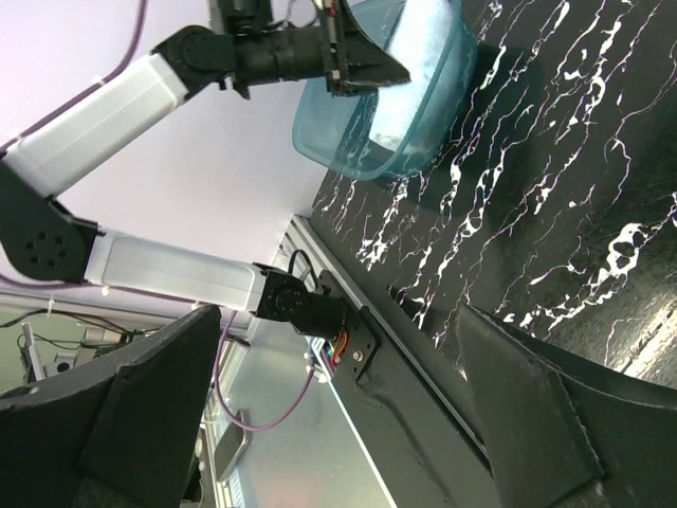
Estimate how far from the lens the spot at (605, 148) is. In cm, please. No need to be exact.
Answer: 35
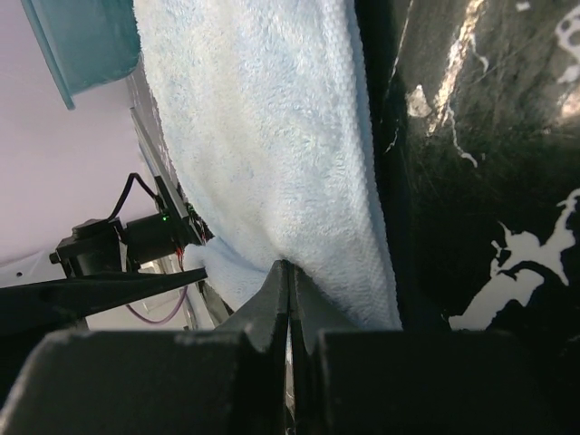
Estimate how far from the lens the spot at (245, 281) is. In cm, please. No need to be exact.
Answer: 17
